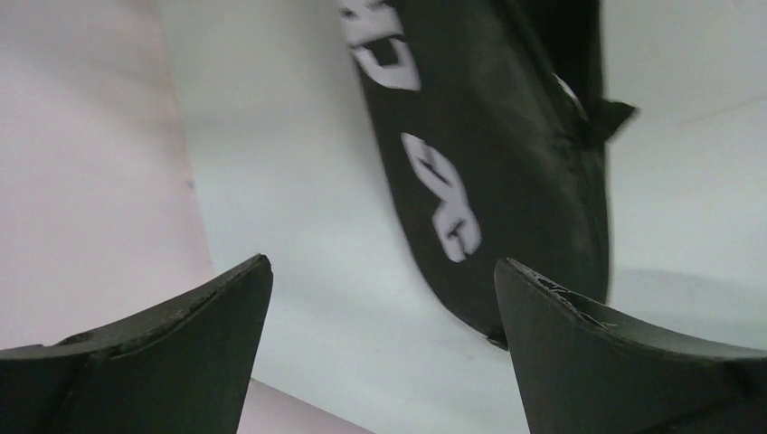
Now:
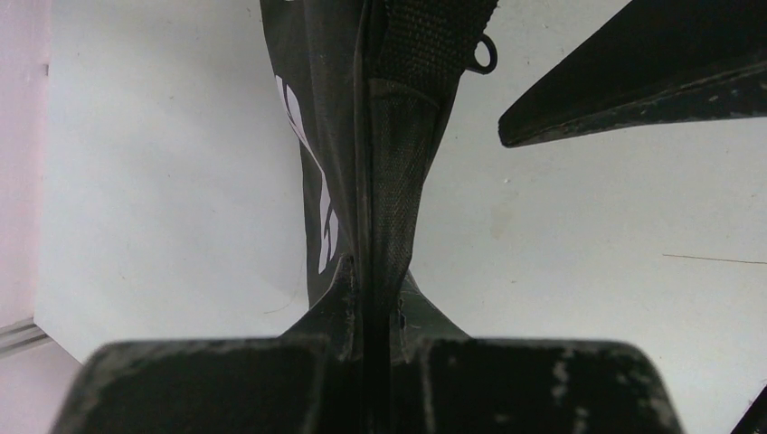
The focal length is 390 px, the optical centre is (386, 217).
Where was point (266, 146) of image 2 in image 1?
[357, 172]
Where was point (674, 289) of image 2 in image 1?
[699, 150]
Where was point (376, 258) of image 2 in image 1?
moved
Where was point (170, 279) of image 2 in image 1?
[322, 297]
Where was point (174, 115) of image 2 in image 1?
[287, 177]
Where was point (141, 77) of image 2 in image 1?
[258, 161]
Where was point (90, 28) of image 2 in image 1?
[216, 143]
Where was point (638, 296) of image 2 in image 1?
[672, 166]
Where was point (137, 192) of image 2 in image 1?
[279, 242]
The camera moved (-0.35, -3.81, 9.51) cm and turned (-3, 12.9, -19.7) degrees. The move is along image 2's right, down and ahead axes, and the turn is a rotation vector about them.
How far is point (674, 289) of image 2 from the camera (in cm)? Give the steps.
Same point in image 1: (699, 150)
Lens distortion: small
With the camera's turn undone = (699, 150) rotated by (3, -12.9, 19.7) degrees = (583, 221)
Shift in x = 583 - 674 = -91 px
Pixels from centre = 583 - 386 = 197 px
Depth = (focal length * move right - pixels from centre * move ahead) / shift = (390 * (-0.35) - 197 * 9.51) / (-91) = (-136.5 - 1873.47) / (-91) = -2009.97 / (-91) = 22.1 cm
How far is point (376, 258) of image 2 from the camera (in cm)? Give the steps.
Same point in image 1: it moved, so can't triangulate
Estimated depth ~ 9.3 cm
